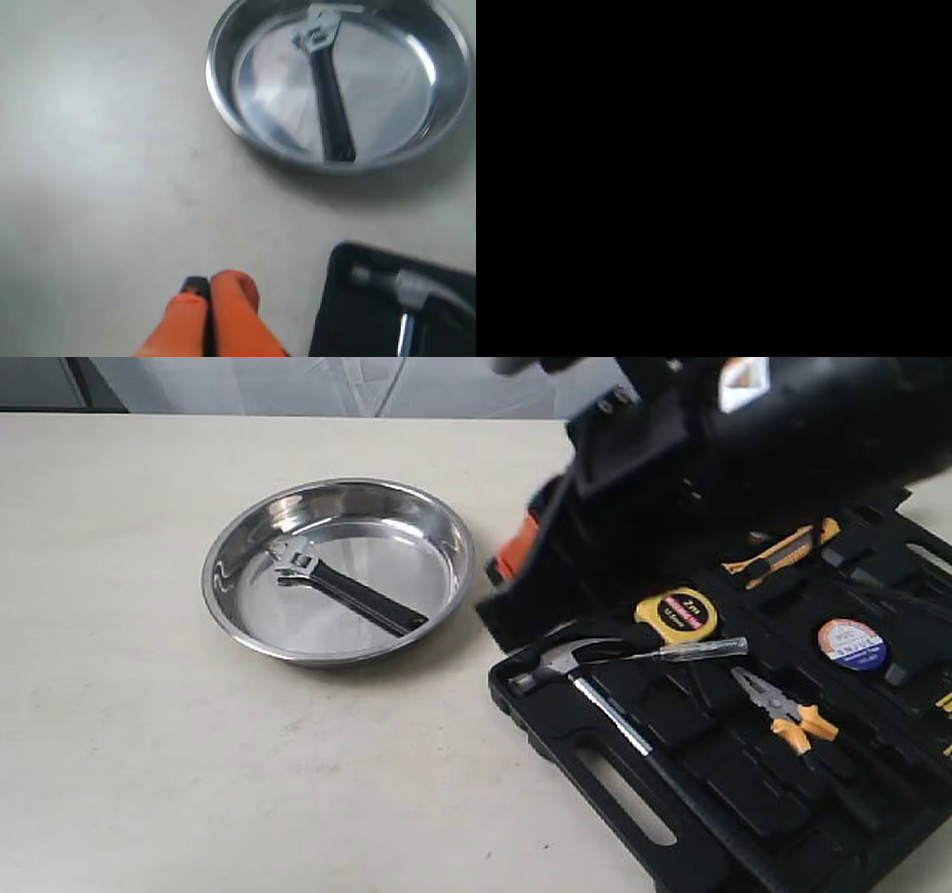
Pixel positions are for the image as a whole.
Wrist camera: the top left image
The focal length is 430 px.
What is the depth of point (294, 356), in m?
0.33
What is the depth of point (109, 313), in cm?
35.9
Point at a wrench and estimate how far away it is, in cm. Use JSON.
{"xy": [329, 83], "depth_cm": 40.4}
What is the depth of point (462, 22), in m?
0.43
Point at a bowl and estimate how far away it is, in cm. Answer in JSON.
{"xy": [388, 79], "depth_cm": 40.4}
